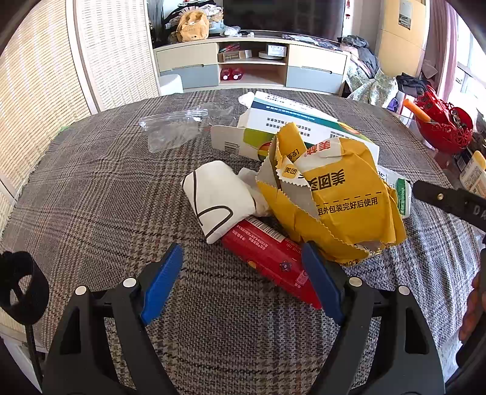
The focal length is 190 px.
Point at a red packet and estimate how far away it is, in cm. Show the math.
Position in the image: (267, 252)
Endpoints: (267, 278), (292, 241)
Size in the image = sqrt((292 - 267)^2 + (278 - 241)^2) = 45 px
Real size: about 3.1 cm
Distance from the camera = focal length * real size / size in the image = 190 * 3.1 / 45 = 13.1 cm
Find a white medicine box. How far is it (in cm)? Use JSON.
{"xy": [315, 132], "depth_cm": 14.8}
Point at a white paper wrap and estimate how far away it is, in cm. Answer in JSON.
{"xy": [218, 197], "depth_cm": 13.9}
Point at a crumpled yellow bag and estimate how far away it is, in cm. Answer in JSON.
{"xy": [334, 197], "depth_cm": 10.1}
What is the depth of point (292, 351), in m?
0.097
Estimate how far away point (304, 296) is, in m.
0.111
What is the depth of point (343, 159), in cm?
10.0
